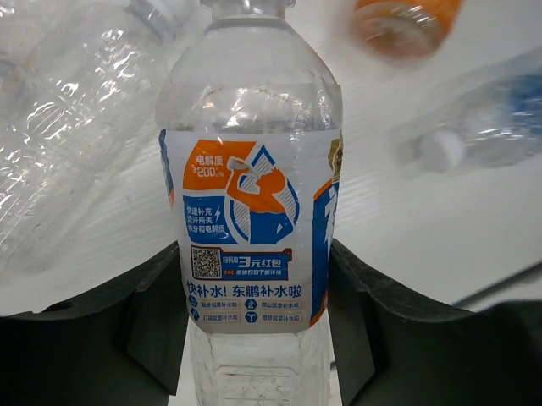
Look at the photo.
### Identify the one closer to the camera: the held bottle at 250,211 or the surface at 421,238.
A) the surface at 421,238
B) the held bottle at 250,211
B

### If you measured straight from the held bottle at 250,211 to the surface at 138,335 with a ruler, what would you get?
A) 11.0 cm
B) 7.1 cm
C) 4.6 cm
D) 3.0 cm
C

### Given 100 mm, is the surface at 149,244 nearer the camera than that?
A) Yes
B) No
B

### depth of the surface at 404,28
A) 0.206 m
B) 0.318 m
A

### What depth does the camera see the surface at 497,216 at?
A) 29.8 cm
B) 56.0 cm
A

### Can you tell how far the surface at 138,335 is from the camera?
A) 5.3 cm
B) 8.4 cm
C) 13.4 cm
B

